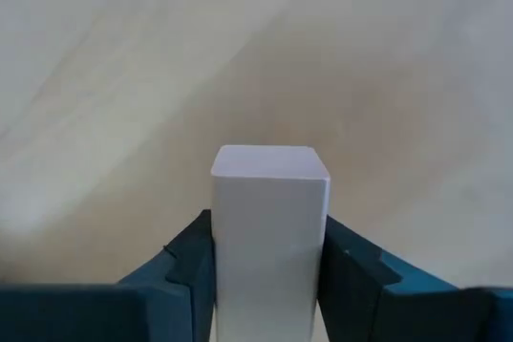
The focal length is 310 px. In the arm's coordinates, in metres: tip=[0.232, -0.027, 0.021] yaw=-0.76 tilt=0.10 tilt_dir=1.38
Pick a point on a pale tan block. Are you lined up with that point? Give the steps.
Pale tan block: pixel (269, 229)
Going straight down, the gripper lands at: (260, 229)
Offset right in the image ≈ 0.002 m
Offset up in the image ≈ 0.013 m
Image right, in the arm's axes = (cos(yaw), sin(yaw)) = (cos(-0.76), sin(-0.76)) = (0.725, -0.689)
Image up, in the arm's axes = (-sin(yaw), cos(yaw)) = (0.689, 0.725)
Move = offset right × image right + offset up × image up = 0.002 × (0.725, -0.689) + 0.013 × (0.689, 0.725) = (0.010, 0.008) m
Goal = tip + move = (0.232, -0.027) + (0.010, 0.008) = (0.242, -0.019) m
Distance to move = √(0.010² + 0.008²) = 0.013 m
Lined up (within 0.02 m)? 0.013 < 0.02, so yes
